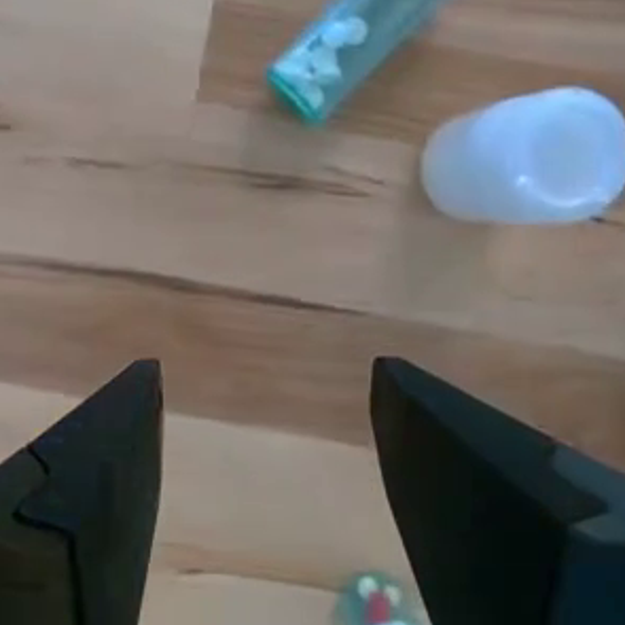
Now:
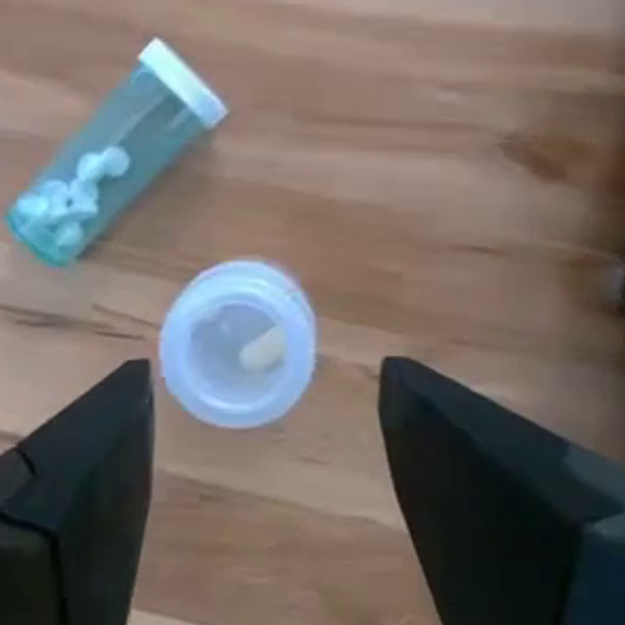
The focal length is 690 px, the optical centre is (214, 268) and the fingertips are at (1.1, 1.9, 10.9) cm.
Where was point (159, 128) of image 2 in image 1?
out of view
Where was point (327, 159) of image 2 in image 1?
[538, 29]
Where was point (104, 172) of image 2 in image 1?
[344, 40]
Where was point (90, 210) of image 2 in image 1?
[336, 75]
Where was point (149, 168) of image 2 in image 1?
[391, 36]
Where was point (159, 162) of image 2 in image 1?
[403, 30]
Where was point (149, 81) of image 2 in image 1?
out of view
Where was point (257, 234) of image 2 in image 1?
[477, 97]
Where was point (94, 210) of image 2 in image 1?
[339, 75]
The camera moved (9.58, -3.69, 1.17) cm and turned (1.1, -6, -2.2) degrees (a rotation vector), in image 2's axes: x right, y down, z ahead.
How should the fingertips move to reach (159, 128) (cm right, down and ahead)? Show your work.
Match in image 1: out of view, so can't triangulate
Estimated depth ≈ 17.9 cm
Right of the camera = (x − centre x) × depth / focal length = (159 − 214) × 17.9 / 690 = -1.4 cm
Down from the camera = (y − centre y) × depth / focal length = (128 − 268) × 17.9 / 690 = -3.6 cm
From the fingertips = (right, down, depth) − fingertips = (-1.4, -3.6, 17.9) − (1.1, 1.9, 10.9) = (-2.5, -5.5, 7.0) cm
If I closed now, would that point be between the fingertips? no
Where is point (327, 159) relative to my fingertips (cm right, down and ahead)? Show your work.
Match in image 1: (538, 29)
Lens distortion: small
Without the rotation = (538, 29) rotated by (-1.1, 6, 2.2) degrees = (638, 45)
Shift in x = 638 − 327 = 311 px
Pixels from centre = 638 − 214 = 424 px
Depth = (focal length × move right − pixels from centre × move ahead) / shift = (690 × 9.58 − 424 × 1.17) / 311 = (6610.2 − 496.08) / 311 = 6114.12 / 311 = 19.7 cm
Right of the camera = (x − centre x) × depth / focal length = (327 − 214) × 19.7 / 690 = 3.2 cm
Down from the camera = (y − centre y) × depth / focal length = (159 − 268) × 19.7 / 690 = -3.1 cm
From the fingertips = (right, down, depth) − fingertips = (3.2, -3.1, 19.7) − (1.1, 1.9, 10.9) = (2.1, -5.0, 8.8) cm
If I closed now, would that point be between the fingertips? no
